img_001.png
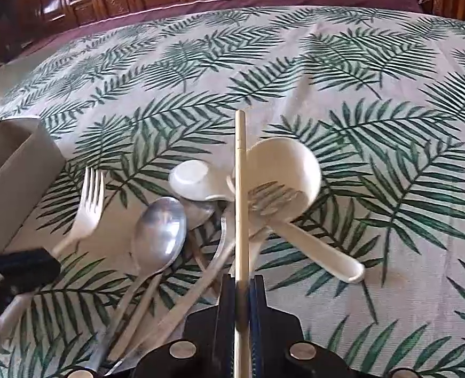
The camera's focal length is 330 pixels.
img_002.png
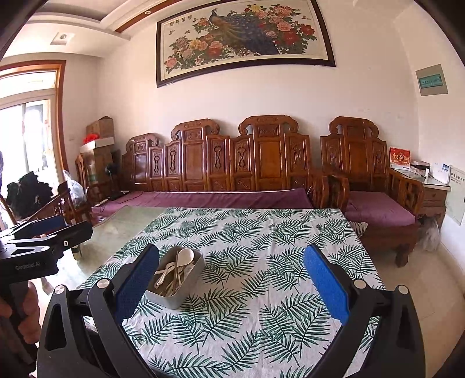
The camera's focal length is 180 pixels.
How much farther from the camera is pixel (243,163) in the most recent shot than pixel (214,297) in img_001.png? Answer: 135.6 centimetres
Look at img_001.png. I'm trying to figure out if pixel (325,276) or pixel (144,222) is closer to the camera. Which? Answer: pixel (325,276)
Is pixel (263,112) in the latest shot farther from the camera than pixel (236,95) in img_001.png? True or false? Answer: true
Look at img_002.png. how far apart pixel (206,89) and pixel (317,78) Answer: 103.7 centimetres
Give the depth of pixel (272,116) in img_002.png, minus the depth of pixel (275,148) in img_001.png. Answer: 117.7 centimetres
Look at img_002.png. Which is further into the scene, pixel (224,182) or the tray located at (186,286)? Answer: pixel (224,182)
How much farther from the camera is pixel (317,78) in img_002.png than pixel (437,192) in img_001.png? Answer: 99.6 centimetres
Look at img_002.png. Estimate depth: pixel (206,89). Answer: 147.8 centimetres
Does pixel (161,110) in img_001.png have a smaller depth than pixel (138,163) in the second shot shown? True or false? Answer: true
